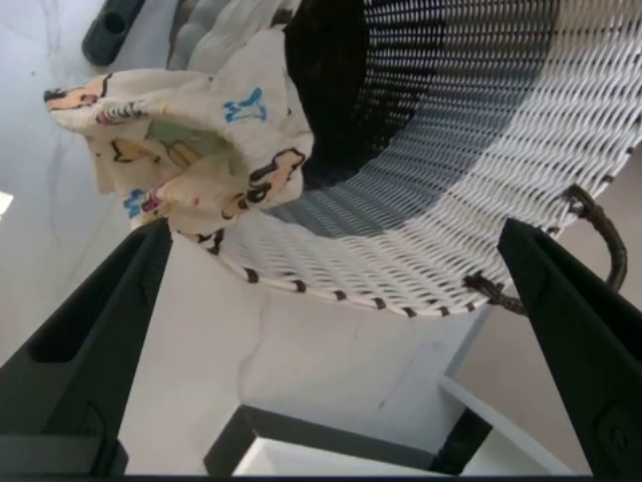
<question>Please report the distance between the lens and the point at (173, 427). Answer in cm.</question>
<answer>83.8 centimetres</answer>
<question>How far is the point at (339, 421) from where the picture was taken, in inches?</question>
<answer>42.4 inches</answer>
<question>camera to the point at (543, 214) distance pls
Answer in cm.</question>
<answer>41.9 centimetres</answer>
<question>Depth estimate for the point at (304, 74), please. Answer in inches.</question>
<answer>27.6 inches</answer>
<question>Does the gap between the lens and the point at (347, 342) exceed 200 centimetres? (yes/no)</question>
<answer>no</answer>
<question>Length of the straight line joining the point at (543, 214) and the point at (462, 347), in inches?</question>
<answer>33.6 inches</answer>
